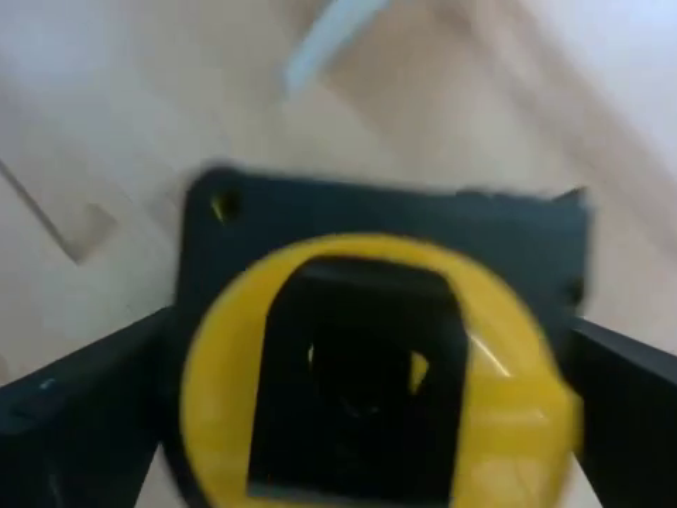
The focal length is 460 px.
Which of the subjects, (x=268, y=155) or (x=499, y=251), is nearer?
(x=499, y=251)

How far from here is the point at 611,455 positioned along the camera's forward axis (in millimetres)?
82

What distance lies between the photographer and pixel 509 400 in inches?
2.78

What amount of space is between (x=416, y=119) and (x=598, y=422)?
0.083 metres

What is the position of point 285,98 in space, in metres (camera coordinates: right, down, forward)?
(-0.015, -0.043, 0.125)

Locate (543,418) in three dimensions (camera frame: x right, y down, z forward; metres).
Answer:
(0.032, 0.026, 0.072)

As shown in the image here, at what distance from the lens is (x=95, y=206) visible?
0.408 ft

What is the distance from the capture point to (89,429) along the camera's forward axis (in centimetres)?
6.8

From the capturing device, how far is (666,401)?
70 millimetres

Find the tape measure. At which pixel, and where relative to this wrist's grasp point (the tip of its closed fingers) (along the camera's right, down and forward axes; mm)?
[371,373], offset (-4, -1, -42)

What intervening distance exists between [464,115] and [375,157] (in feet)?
0.088

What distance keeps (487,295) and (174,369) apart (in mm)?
53

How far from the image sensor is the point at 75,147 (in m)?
0.125

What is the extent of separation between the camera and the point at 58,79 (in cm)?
12.5

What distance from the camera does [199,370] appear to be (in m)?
0.073

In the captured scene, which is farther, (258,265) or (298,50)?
(298,50)

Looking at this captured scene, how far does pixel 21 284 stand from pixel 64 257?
0.014 metres
